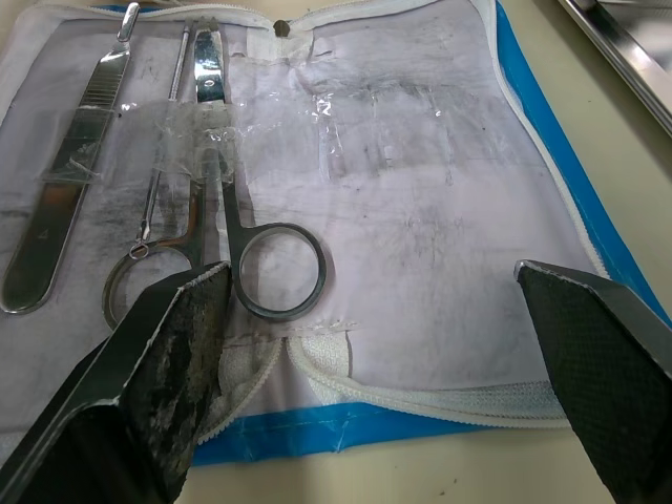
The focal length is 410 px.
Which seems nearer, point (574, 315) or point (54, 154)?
point (574, 315)

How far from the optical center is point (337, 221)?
102 millimetres

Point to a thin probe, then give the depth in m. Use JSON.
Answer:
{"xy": [152, 197], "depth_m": 0.105}

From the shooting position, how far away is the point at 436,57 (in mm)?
134

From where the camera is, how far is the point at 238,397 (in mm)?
82

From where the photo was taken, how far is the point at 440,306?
0.092 m

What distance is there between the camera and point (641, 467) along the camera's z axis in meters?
0.060

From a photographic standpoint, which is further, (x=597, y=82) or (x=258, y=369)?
(x=597, y=82)

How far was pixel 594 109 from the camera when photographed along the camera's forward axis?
0.126 m

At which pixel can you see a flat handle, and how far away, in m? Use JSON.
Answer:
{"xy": [65, 174], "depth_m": 0.108}

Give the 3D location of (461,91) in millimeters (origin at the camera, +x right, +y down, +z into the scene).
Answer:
(39, -47, 124)

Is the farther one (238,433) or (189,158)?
(189,158)

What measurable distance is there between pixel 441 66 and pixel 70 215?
0.378ft

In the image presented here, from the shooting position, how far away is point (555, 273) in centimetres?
8.7

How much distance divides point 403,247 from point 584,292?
0.127 feet

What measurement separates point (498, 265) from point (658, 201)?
5.0 centimetres

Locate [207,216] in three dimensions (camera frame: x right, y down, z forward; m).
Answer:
(-0.032, -0.008, 0.104)

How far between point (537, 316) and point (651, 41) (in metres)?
0.129

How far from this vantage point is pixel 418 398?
0.271 feet
